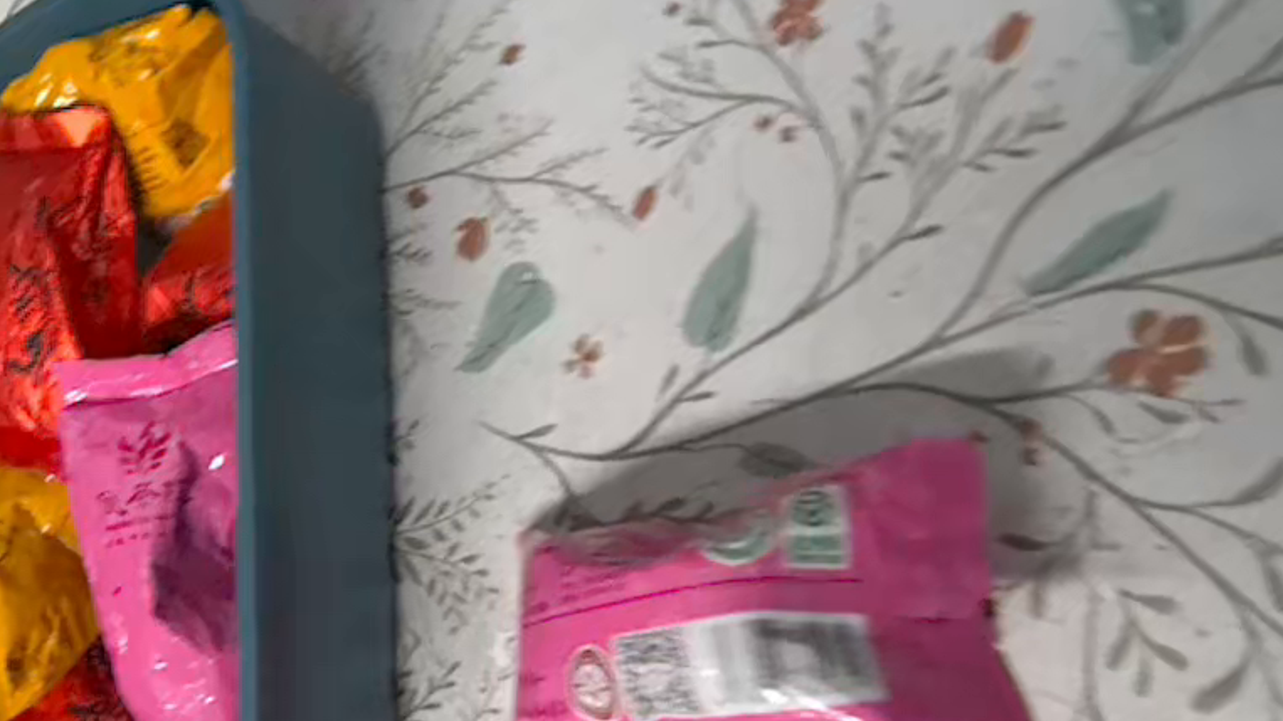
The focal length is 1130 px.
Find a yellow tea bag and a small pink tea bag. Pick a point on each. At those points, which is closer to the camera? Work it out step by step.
Yellow tea bag: at (4, 619), depth ~ 31.7 cm
Small pink tea bag: at (787, 634), depth ~ 19.5 cm
Compare the depths: 19.5 < 31.7
Closer: small pink tea bag
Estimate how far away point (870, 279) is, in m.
0.247
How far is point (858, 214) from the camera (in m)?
0.249
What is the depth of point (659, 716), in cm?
21.4
